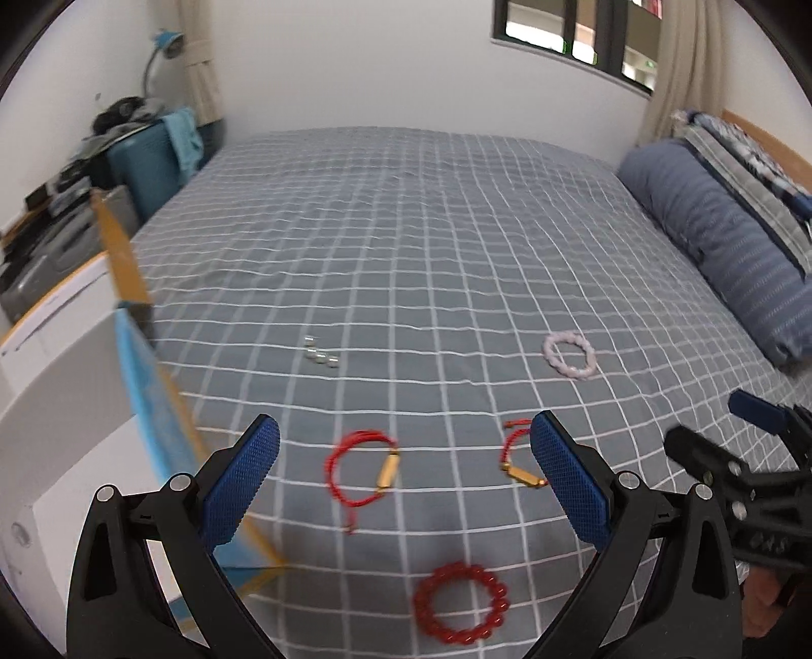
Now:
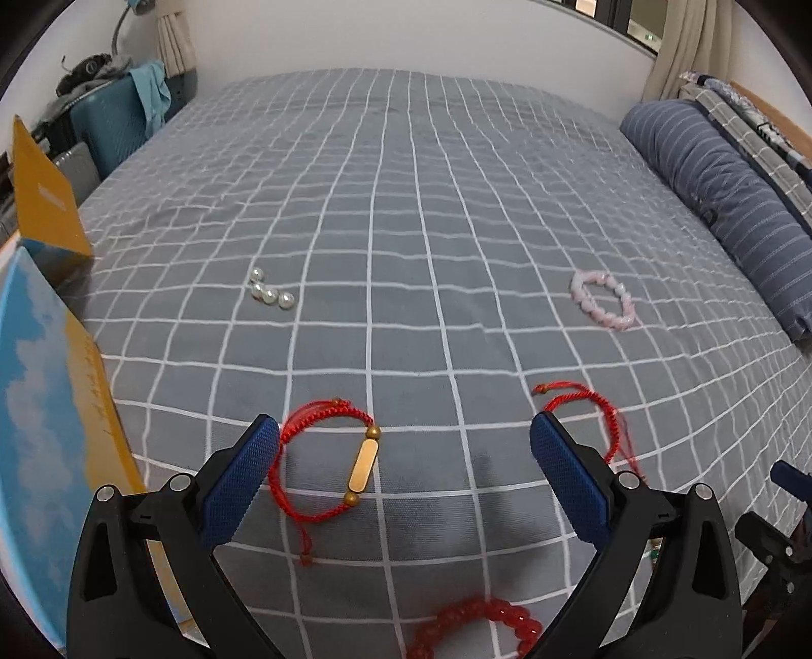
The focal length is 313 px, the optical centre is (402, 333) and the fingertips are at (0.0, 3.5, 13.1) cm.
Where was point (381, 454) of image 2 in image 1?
[400, 465]
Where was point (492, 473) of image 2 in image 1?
[472, 478]
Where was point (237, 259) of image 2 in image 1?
[290, 326]
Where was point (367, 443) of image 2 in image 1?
[390, 457]
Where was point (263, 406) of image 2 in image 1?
[319, 434]
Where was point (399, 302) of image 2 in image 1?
[413, 364]
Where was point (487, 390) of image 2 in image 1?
[472, 424]
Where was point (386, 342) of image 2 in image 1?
[404, 392]
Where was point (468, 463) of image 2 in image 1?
[456, 471]
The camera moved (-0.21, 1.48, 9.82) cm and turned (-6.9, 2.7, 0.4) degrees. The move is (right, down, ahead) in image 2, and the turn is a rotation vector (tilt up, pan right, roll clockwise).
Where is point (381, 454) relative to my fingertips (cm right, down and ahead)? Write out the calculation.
Same point in image 1: (400, 465)
Lens distortion: too large to triangulate
Depth ≈ 15.7 cm
Right of the camera ≈ -1.1 cm
Down from the camera ≈ 6.4 cm
Offset = (right, down, depth) − fingertips = (-1.1, 6.4, 15.7) − (0.0, 3.5, 13.1) = (-1.1, 2.9, 2.6) cm
Is that point where the fingertips would close? no
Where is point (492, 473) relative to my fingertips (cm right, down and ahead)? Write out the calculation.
Same point in image 1: (472, 478)
Lens distortion: too large to triangulate
Depth ≈ 15.4 cm
Right of the camera ≈ 4.9 cm
Down from the camera ≈ 7.6 cm
Offset = (right, down, depth) − fingertips = (4.9, 7.6, 15.4) − (0.0, 3.5, 13.1) = (4.9, 4.1, 2.3) cm
Is that point where the fingertips would close? no
